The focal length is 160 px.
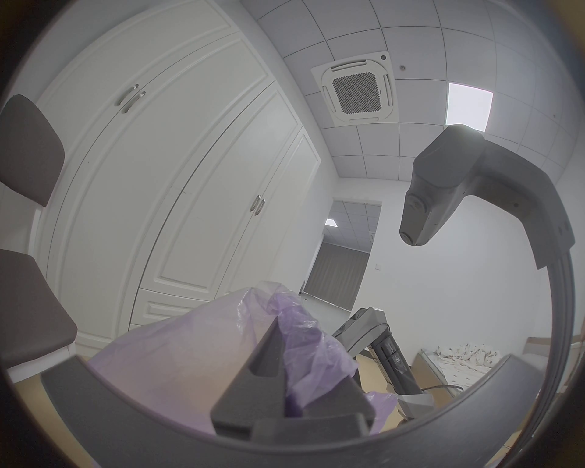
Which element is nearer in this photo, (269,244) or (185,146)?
(185,146)

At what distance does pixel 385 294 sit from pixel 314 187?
1.939 meters

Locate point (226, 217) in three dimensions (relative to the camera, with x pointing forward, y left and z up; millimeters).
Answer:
(767, 332, 89)

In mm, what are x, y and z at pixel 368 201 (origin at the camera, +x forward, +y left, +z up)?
(2626, -1361, 597)

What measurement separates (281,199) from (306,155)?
443 millimetres

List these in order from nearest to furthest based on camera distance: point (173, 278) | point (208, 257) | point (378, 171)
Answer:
point (173, 278) → point (208, 257) → point (378, 171)

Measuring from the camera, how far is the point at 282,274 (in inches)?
87.61

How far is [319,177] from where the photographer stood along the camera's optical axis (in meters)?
2.471

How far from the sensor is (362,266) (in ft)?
19.180

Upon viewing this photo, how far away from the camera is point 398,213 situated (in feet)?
7.328

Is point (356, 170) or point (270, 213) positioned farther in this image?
point (356, 170)

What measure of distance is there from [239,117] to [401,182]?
279.3cm

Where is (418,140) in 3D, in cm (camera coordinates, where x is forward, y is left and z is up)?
(153.3, -166.0, 125.2)

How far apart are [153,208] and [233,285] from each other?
0.596 meters

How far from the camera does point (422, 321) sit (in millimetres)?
1619

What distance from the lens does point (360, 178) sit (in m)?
2.847

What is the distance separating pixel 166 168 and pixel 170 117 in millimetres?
211

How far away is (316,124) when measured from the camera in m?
2.120

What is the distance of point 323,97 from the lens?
1.601 m

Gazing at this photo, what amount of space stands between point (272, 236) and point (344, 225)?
4.552 metres

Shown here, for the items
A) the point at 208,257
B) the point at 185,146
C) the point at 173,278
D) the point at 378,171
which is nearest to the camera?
the point at 185,146

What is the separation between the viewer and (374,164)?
7.777ft
